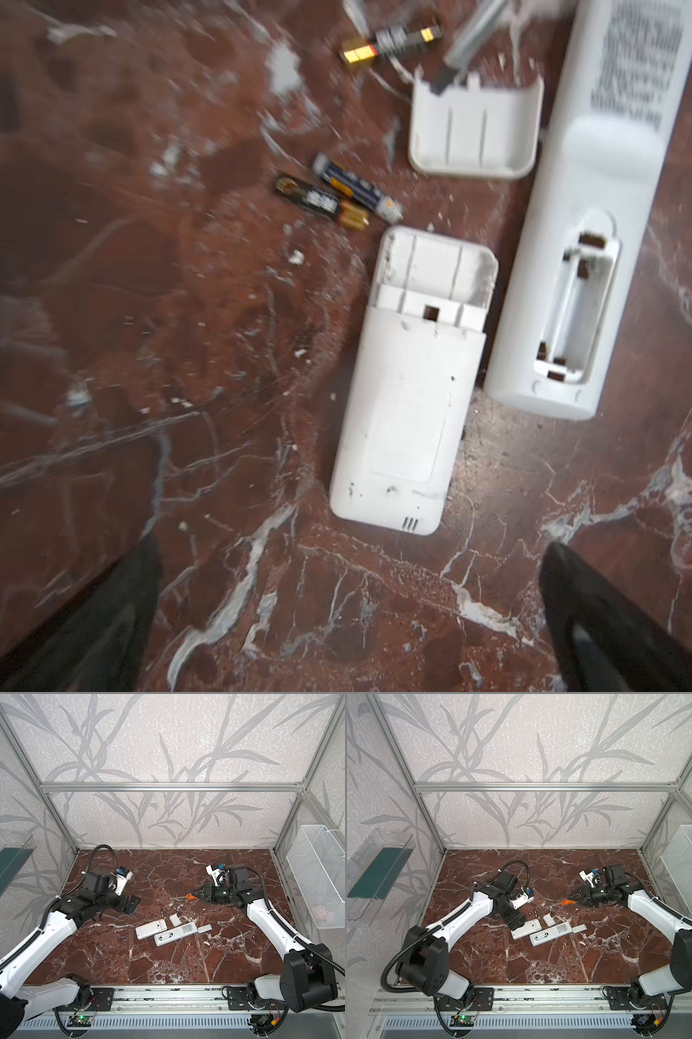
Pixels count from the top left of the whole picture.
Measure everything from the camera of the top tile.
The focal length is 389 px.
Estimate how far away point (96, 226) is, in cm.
18.1
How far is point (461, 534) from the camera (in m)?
0.200
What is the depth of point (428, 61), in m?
0.176
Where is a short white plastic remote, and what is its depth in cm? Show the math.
Location: (402, 418)
Endpoints: (381, 526), (444, 236)
Size in pixels = sqrt((444 - 381)^2 + (526 - 236)^2) = 297 px
Physical size ≈ 12.8 cm
Depth = focal length * physical size / size in pixels = 389 * 12.8 / 297 = 16.8 cm
